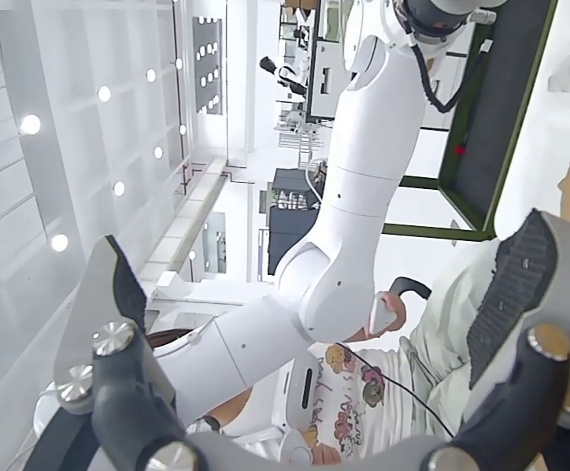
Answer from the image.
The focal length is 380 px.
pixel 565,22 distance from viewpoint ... 14.7 inches.
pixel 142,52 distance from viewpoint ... 251.9 inches.
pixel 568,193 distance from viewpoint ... 7.4 inches.
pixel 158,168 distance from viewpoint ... 282.0 inches.
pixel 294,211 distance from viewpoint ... 226.7 inches.
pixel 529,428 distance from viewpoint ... 2.3 inches.
